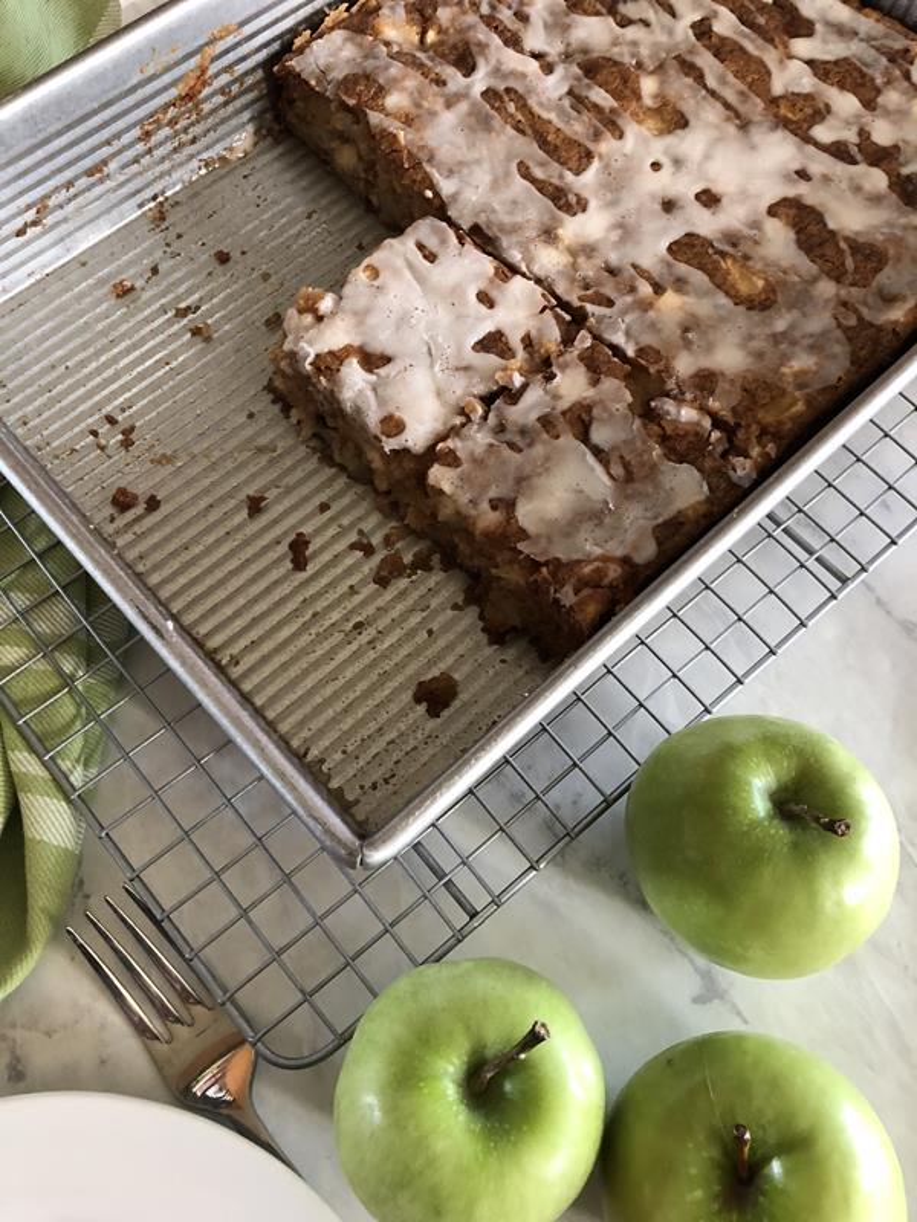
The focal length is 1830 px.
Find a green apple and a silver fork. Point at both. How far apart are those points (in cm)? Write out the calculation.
Green apple: at (761, 845), depth ≈ 51.6 cm
Silver fork: at (178, 1022), depth ≈ 54.7 cm
Difference in the image plane ≈ 17.9 cm
Depth difference = 54.7 - 51.6 = 3.1 cm
Distance = √(difference in the image plane² + depth difference²) = √(17.9² + 3.1²) = 18.2 cm
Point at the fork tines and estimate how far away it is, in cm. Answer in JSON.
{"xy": [141, 972], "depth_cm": 55.5}
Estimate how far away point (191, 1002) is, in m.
0.55
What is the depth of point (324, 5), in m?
0.68
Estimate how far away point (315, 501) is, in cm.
63.9
